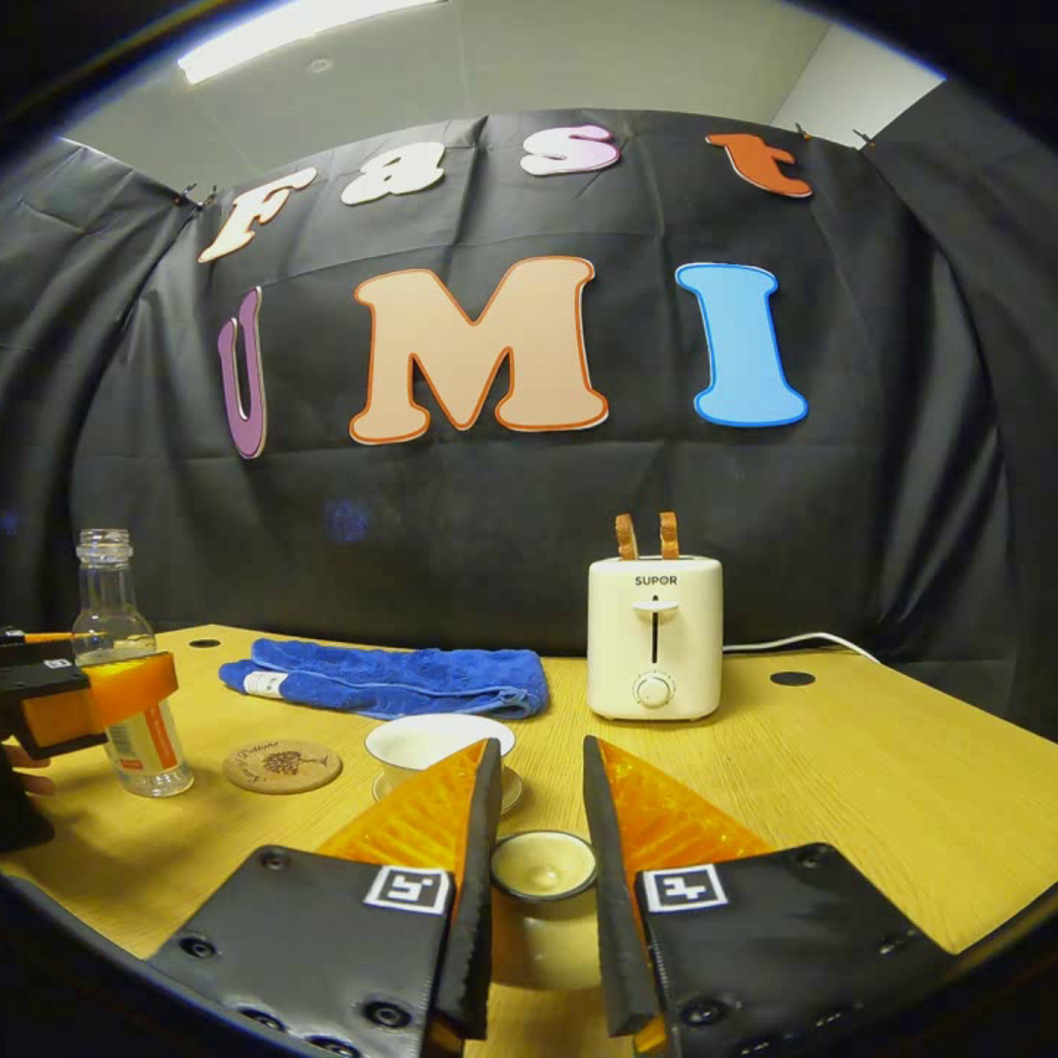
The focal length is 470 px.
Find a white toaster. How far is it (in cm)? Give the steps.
Pixel: (654, 597)
Edge pixels: (588, 637), (720, 637)
Size in pixels = 720 - 588 = 132 px
True size ~ 11.9 cm
Depth = focal length * true size / size in pixels = 470 * 11.9 / 132 = 42.4 cm
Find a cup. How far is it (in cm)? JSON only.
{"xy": [542, 864], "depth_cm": 8.5}
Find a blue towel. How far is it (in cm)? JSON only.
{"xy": [387, 685], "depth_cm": 43.9}
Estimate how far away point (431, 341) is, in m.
0.602
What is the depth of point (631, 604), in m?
0.396
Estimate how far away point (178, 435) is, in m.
0.678
